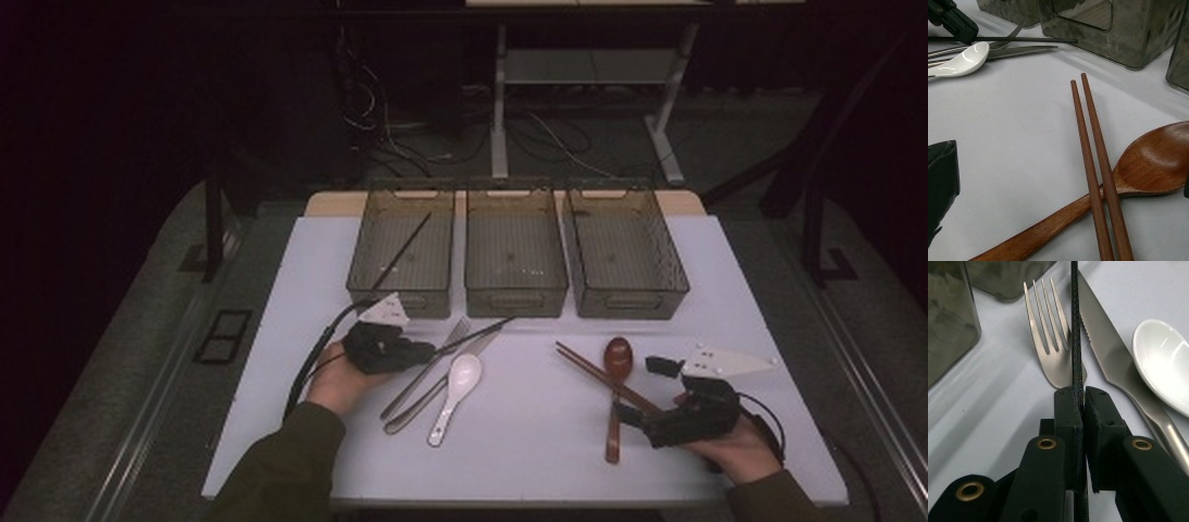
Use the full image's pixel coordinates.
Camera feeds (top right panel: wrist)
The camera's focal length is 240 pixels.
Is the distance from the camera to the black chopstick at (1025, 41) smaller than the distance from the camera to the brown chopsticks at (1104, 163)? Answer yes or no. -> No.
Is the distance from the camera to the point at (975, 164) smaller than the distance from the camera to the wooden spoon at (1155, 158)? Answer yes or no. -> No.
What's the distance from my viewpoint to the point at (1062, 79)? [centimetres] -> 23.8 cm.
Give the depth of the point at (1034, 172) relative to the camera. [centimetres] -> 16.7 cm.
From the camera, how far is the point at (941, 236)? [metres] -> 0.142 m.
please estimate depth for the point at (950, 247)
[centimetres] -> 13.7 cm.
